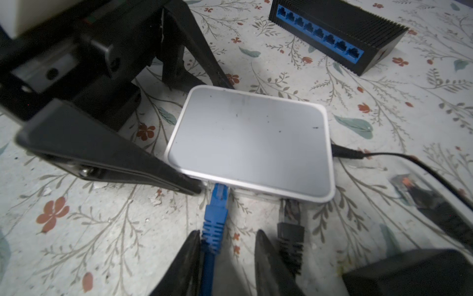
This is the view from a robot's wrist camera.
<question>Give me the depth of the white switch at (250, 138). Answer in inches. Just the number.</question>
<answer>4.3</answer>
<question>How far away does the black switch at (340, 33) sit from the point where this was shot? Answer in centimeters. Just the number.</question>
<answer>17.5</answer>
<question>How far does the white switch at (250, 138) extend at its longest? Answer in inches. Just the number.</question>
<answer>4.1</answer>
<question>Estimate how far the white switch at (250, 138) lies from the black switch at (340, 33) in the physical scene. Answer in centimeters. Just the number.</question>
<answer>16.2</answer>
